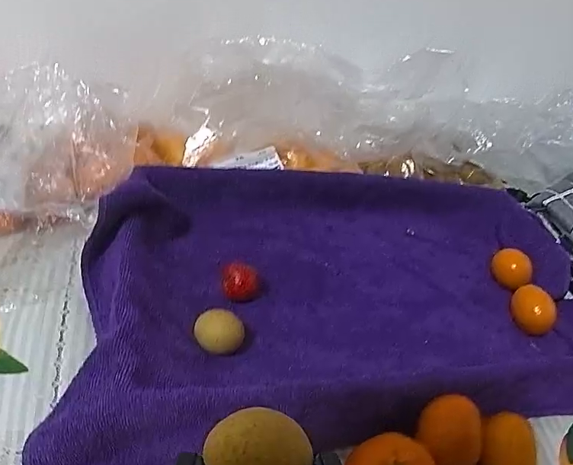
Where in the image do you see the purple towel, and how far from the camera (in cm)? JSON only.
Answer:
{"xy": [341, 307], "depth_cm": 28.5}

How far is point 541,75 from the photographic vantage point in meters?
0.500

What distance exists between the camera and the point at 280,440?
104 mm

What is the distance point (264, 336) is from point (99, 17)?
32.9cm

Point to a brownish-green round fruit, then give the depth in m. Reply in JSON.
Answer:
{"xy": [257, 457], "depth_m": 0.101}

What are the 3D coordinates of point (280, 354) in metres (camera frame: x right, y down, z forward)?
(-0.003, 0.065, 0.245)

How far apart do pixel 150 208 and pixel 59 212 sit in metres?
0.076

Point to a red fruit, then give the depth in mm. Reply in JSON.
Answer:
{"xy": [240, 281], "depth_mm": 267}

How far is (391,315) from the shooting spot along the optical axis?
0.286 m

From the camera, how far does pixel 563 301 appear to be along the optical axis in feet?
1.060

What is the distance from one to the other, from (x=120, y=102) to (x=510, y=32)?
42.2 cm

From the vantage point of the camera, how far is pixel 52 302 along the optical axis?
0.856 ft

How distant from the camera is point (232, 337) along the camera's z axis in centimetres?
23.1

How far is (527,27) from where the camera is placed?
0.464 metres

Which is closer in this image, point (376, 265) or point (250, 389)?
point (250, 389)

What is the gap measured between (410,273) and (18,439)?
27.1 centimetres

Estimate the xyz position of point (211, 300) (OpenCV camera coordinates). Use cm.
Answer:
(-4.4, 4.0, 27.3)

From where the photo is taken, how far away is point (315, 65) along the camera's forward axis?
40.1 cm

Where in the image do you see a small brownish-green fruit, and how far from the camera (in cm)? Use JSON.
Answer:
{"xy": [219, 330], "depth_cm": 23.0}

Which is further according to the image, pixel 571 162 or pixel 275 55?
pixel 571 162
